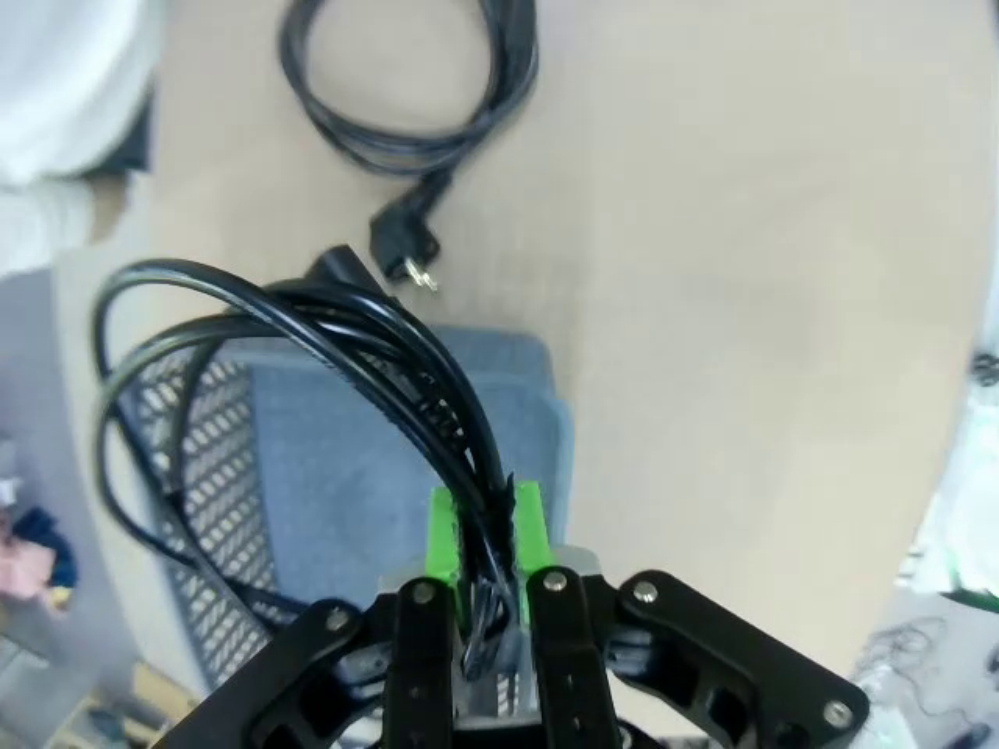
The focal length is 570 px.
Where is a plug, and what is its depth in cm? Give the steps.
Pixel: (403, 245)
Opposite edges: (370, 222), (429, 229)
Size in the image = √((429 - 370)² + (229 - 222)²) = 59 px
Actual size ≈ 3.4 cm
Distance = focal length × actual size / size in the image = 570 × 3.4 / 59 = 32.8 cm
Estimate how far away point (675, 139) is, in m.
0.295
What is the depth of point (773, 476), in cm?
35.4
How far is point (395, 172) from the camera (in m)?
0.300
